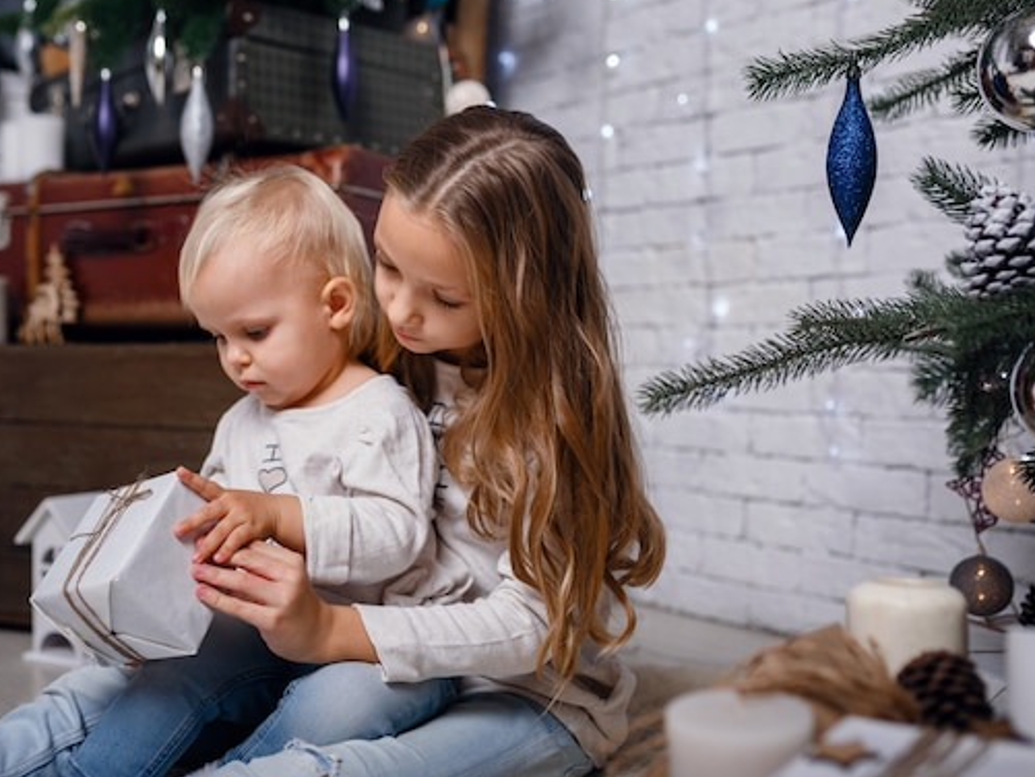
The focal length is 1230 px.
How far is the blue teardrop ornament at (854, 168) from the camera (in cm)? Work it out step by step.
Edge pixels: (851, 70), (851, 244)
Actual size ≈ 16.9 cm
Size in pixels = 244 - 70 = 174 px
Depth = focal length * actual size / size in pixels = 1230 * 16.9 / 174 = 119.5 cm
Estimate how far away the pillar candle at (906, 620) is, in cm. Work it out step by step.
Edge pixels: (846, 626), (967, 626)
Actual size ≈ 8.3 cm
Size in pixels = 967 - 846 = 121 px
Depth = focal length * actual size / size in pixels = 1230 * 8.3 / 121 = 84.4 cm
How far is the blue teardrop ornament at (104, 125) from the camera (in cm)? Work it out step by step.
Edge pixels: (105, 67), (105, 170)
Actual size ≈ 16.7 cm
Size in pixels = 170 - 67 = 103 px
Depth = focal length * actual size / size in pixels = 1230 * 16.7 / 103 = 199.4 cm
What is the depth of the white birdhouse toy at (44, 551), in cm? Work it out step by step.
Edge pixels: (61, 494), (40, 663)
Actual size ≈ 24.3 cm
Size in pixels = sqrt((61 - 40)^2 + (663 - 494)^2) = 170 px
Depth = focal length * actual size / size in pixels = 1230 * 24.3 / 170 = 175.8 cm
